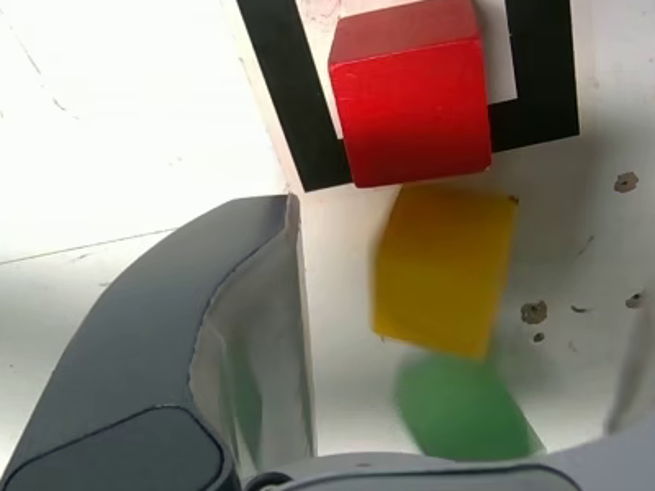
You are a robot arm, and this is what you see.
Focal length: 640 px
### If the image is revealed gradually from the bottom up, which of the red cube @ (405, 64) or the yellow cube @ (441, 261) appears first?
The yellow cube.

### If the robot turned its wrist camera as little as possible so that the yellow cube @ (441, 261) ended up dead centre, would it turn left or right?
Right.

